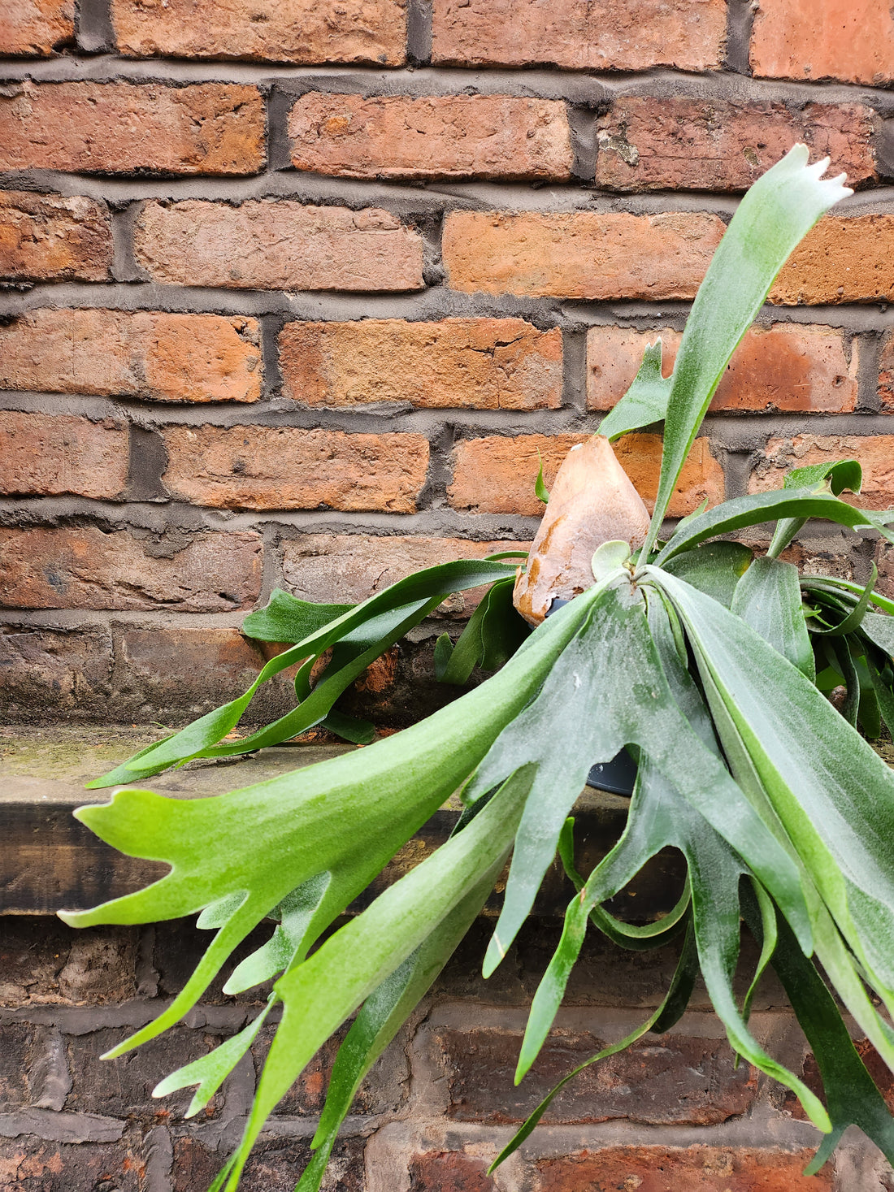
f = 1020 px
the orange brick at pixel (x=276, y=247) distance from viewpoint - 0.809 m
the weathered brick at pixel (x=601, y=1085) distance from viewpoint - 0.756 m
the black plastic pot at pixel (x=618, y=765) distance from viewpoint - 0.617 m
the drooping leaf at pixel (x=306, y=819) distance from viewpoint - 0.511 m
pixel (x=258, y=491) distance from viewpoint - 0.827 m
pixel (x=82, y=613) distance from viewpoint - 0.834 m
